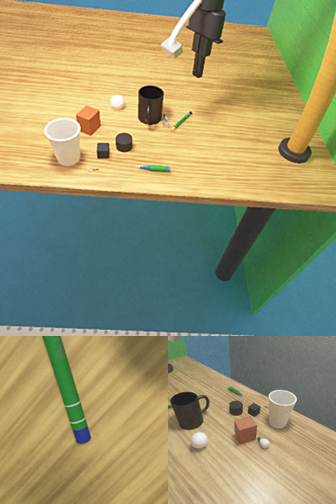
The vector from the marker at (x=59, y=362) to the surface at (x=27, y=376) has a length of 28 millimetres.
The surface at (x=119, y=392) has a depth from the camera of 237 millimetres.
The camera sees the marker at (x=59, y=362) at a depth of 219 millimetres.
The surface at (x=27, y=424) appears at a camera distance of 247 millimetres.
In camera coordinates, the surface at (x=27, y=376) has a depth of 234 millimetres.
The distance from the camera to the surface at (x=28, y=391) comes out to 238 millimetres.
